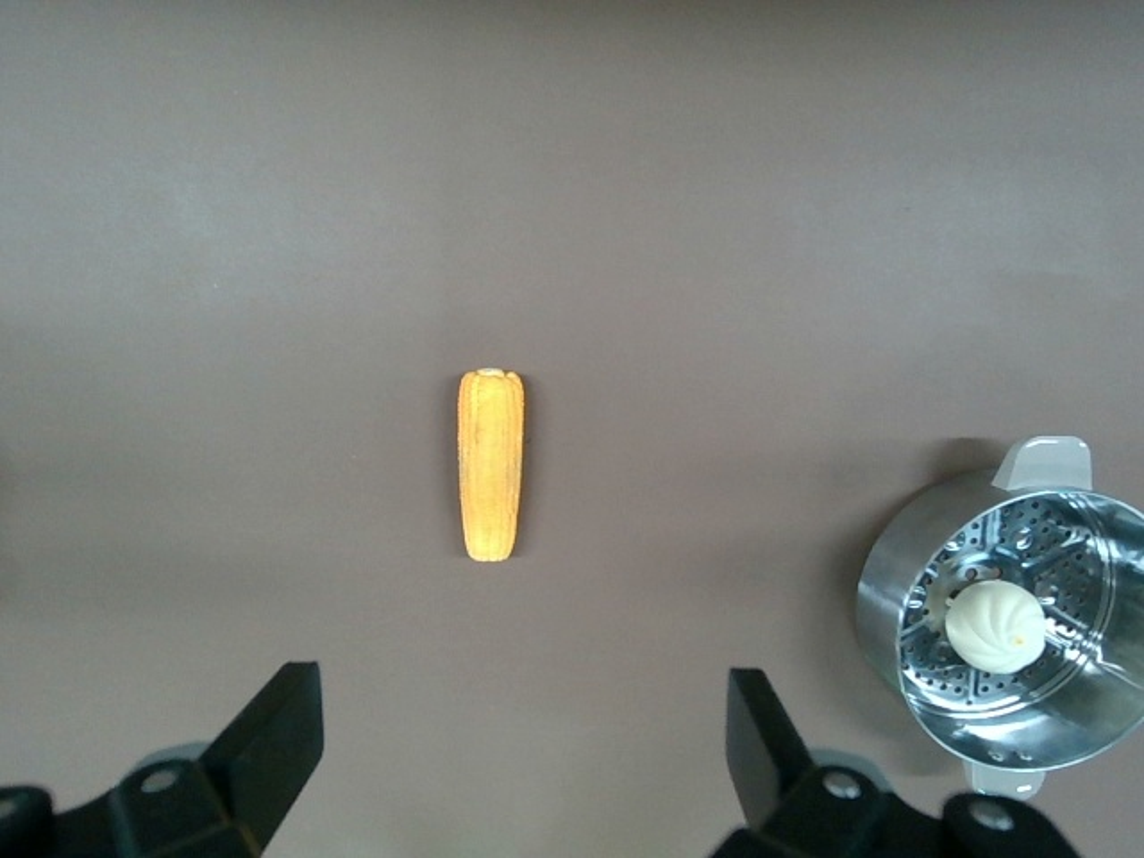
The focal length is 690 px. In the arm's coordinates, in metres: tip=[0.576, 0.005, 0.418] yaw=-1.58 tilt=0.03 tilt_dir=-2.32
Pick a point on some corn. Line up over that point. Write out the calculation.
Corn: at (490, 403)
Going straight down, the gripper lands at: (546, 434)
Gap right in the picture ≈ -0.040 m
Gap up in the picture ≈ 0.032 m
Picture right, in the arm's axes = (cos(yaw), sin(yaw)) = (cos(-1.58), sin(-1.58)) = (-0.009, -1.000)
Picture up, in the arm's axes = (-sin(yaw), cos(yaw)) = (1.000, -0.009)
Move = gap right × picture right + gap up × picture up = -0.040 × (-0.009, -1.000) + 0.032 × (1.000, -0.009) = (0.032, 0.040) m
Goal = tip + move = (0.576, 0.005) + (0.032, 0.040) = (0.608, 0.045) m
Length of the move = √(0.032² + 0.040²) = 0.051 m
Lined up before moving (within 0.02 m)? 0.051 ≥ 0.02, so no
